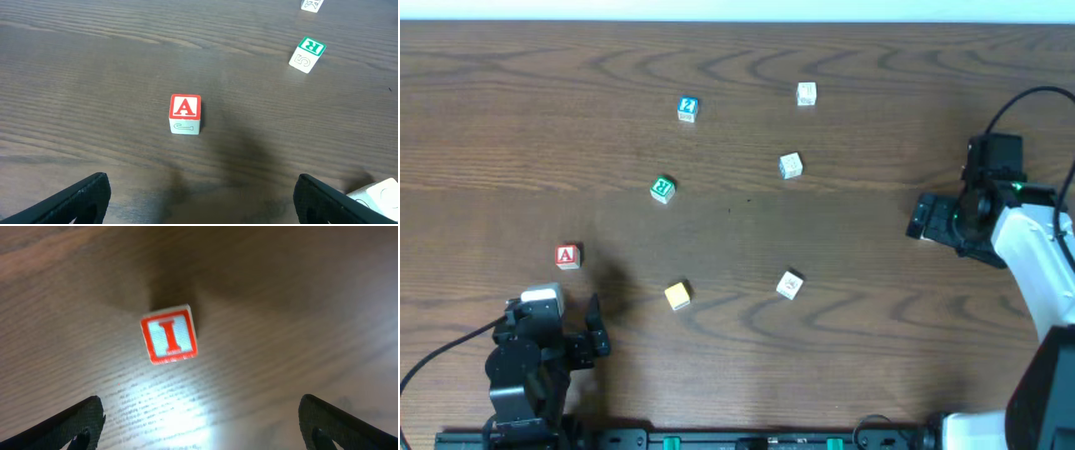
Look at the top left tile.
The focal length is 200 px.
> After a 80 millimetres push forward along its pointing axis, is the end effector still shy of the block located at (185, 113)?
Yep.
> State whether the block located at (185, 113) appears left or right of the gripper.
Left.
